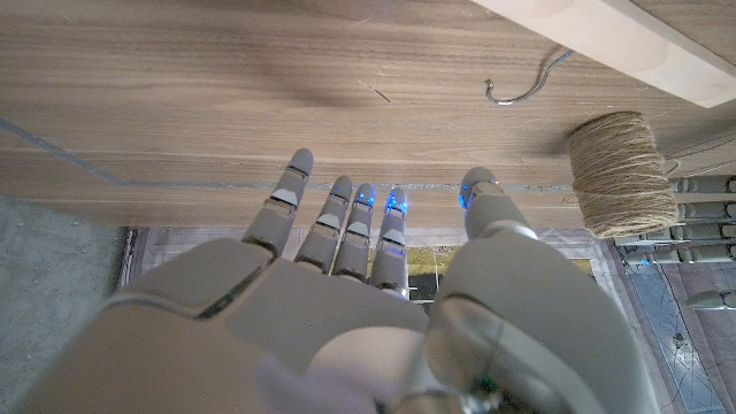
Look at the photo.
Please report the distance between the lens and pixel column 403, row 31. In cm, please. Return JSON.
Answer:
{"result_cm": 17.5}
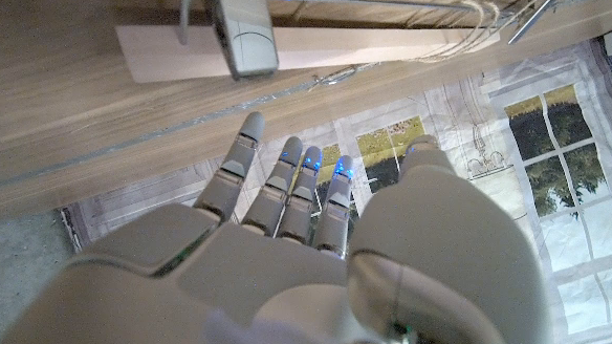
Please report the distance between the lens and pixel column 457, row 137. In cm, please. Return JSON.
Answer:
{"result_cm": 51.4}
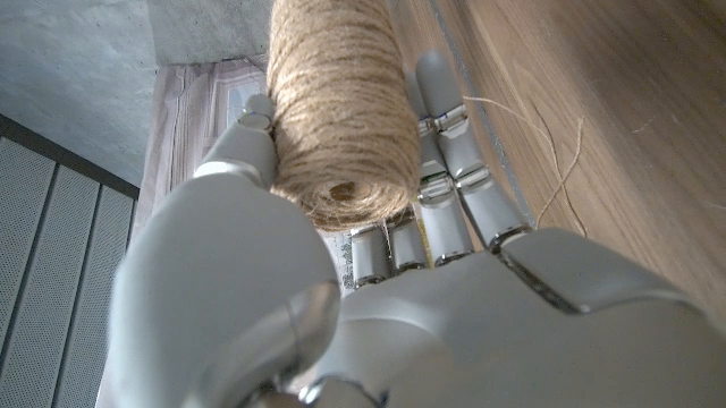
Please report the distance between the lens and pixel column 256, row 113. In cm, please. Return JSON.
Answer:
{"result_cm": 9.4}
